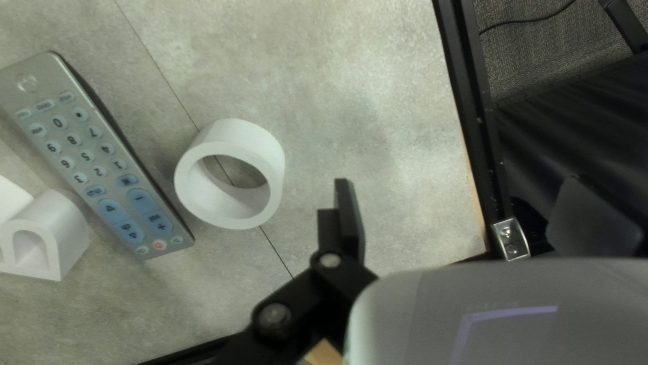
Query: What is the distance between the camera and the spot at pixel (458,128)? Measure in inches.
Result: approximately 10.0 in
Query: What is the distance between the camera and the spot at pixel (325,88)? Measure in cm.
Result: approximately 23.5 cm
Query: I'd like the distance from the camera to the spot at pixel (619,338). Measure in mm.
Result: approximately 69 mm
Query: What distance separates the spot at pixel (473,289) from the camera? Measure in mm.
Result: approximately 80 mm
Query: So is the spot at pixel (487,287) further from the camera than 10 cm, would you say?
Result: no
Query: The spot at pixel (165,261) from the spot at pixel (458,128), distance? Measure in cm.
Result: approximately 25.3 cm
